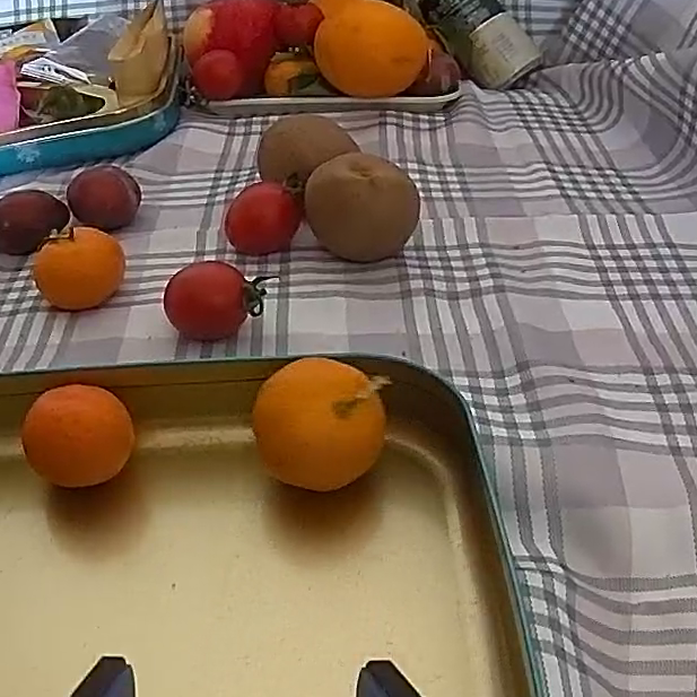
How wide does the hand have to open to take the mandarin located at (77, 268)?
Roughly 4.4 centimetres.
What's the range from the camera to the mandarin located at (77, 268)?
Roughly 37.9 centimetres.
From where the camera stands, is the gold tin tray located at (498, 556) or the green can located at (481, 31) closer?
The gold tin tray.
